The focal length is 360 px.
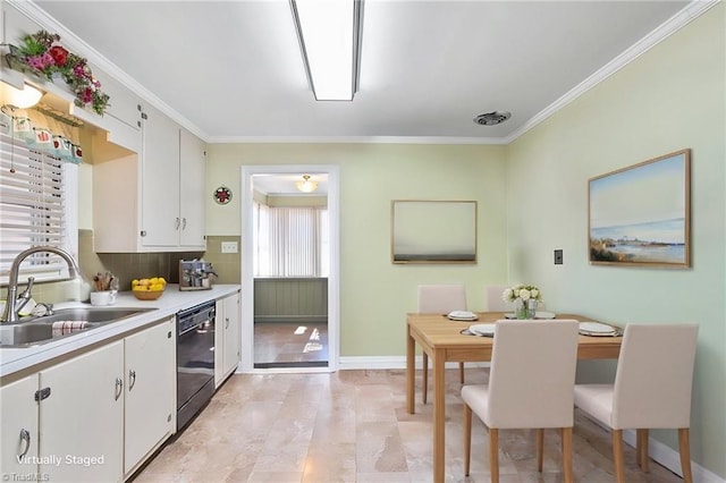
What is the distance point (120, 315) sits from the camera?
2191 mm

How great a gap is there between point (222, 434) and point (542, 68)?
3.30 metres

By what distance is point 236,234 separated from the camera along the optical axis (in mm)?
3854

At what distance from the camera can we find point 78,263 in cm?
249

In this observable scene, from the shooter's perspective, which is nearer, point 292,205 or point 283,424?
point 283,424

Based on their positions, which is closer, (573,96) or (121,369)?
(121,369)

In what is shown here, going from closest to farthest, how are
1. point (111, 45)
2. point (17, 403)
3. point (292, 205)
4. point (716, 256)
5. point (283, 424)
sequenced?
point (17, 403), point (716, 256), point (111, 45), point (283, 424), point (292, 205)

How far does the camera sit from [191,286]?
130 inches

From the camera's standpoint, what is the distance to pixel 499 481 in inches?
78.6

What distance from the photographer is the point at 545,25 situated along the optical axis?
6.36 ft

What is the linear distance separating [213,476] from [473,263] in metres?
2.99

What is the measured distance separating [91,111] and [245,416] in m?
2.29

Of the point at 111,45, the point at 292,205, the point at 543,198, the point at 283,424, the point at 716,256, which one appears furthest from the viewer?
the point at 292,205

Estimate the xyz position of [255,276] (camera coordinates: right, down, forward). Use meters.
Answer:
(-1.85, 0.60, 6.25)

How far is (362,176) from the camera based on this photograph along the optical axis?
3.89m

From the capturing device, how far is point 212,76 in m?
2.49

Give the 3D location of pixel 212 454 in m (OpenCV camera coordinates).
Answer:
(-0.94, 1.33, 2.26)

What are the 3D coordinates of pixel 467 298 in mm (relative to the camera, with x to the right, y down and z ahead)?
(1137, 621, 3922)

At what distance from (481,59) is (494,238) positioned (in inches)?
84.1

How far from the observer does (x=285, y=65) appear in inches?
91.9

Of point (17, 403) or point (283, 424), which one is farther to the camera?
point (283, 424)

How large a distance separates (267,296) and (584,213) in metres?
4.94

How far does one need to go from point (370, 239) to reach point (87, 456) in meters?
2.81
